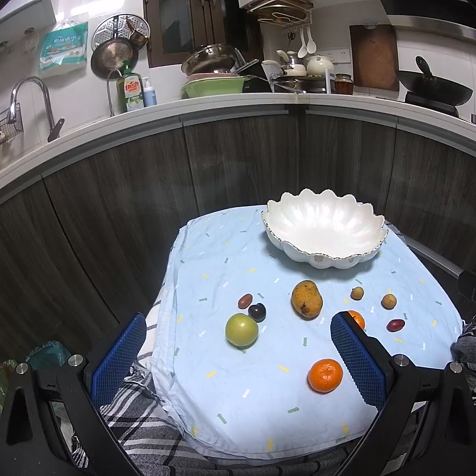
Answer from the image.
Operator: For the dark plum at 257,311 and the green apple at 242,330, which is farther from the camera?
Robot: The dark plum.
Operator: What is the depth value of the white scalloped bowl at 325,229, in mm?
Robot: 534 mm.
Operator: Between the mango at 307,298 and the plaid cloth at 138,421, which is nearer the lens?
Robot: The plaid cloth.
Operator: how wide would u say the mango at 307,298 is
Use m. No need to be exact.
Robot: 0.05 m.
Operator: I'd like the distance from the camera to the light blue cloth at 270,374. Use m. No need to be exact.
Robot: 0.27 m.
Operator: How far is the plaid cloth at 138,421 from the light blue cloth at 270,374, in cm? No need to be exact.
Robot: 18 cm.
